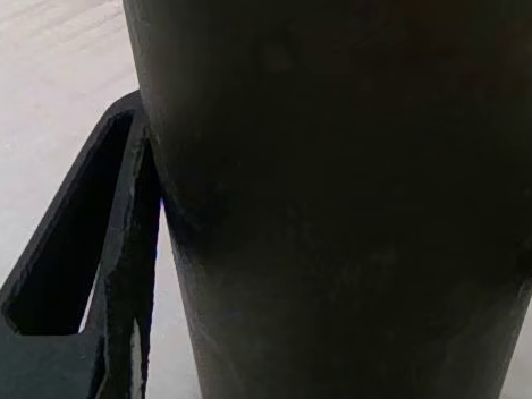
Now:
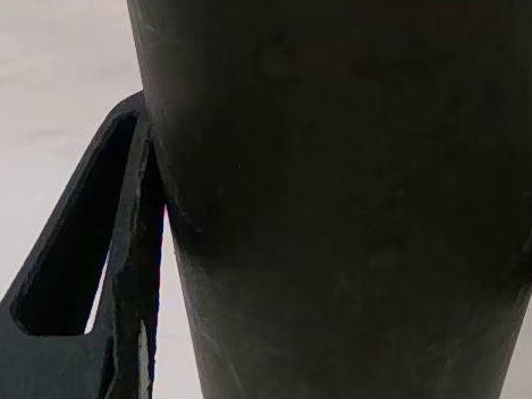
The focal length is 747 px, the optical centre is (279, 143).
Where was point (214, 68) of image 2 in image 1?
on the gripper
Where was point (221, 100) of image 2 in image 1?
on the gripper
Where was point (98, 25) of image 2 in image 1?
out of view
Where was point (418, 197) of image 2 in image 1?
on the gripper
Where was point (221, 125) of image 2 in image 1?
on the gripper
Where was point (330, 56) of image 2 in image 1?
on the gripper
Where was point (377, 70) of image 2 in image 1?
on the gripper
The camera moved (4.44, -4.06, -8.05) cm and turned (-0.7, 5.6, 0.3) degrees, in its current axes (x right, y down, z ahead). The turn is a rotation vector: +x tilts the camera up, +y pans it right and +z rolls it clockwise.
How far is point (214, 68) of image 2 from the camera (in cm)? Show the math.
Same point in image 1: it moves with the camera, so can't triangulate
Depth by eye ≈ 7.3 cm
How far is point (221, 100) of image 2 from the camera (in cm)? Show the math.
Same point in image 1: it moves with the camera, so can't triangulate
Depth by eye ≈ 7.5 cm
